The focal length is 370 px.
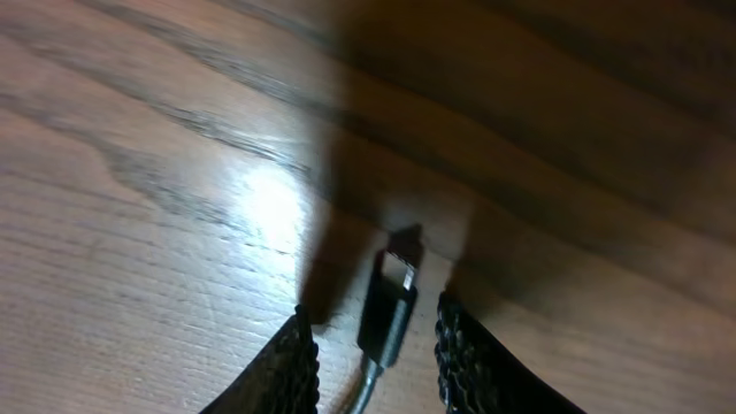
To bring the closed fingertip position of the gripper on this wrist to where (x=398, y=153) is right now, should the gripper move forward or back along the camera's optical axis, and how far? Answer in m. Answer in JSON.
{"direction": "back", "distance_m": 0.017}

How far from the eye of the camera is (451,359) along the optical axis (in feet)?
0.26

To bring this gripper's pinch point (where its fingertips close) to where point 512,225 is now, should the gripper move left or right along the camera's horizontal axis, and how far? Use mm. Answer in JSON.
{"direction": "right", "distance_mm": 34}

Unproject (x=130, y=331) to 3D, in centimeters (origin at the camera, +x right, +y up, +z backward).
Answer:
(-6.8, -3.7, -10.8)

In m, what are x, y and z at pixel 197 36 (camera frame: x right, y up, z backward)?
(-0.031, 0.031, -0.069)

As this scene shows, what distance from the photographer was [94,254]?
9.5 cm

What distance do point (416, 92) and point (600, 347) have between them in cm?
8.6

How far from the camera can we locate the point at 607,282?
90 millimetres

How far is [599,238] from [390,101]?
0.06 metres

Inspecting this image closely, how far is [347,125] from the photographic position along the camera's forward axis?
0.07m

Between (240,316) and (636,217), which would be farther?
(240,316)

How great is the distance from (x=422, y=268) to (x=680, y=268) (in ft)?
0.20

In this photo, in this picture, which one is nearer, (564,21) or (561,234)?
(564,21)

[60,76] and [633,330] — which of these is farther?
[633,330]

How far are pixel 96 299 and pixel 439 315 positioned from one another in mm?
94

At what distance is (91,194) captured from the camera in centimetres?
8.7

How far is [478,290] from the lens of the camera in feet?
0.31

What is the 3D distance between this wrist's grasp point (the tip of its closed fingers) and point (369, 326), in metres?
0.006

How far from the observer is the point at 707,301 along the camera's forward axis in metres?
0.09

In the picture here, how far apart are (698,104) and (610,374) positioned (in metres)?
0.08

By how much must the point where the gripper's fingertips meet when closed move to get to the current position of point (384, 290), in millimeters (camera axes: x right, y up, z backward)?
(5, 13, 1)

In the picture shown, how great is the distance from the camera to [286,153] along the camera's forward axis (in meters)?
0.08

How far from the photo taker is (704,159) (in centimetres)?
7.4

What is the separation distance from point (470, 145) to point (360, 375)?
76mm

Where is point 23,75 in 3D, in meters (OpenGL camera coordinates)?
(-0.068, 0.026, -0.074)
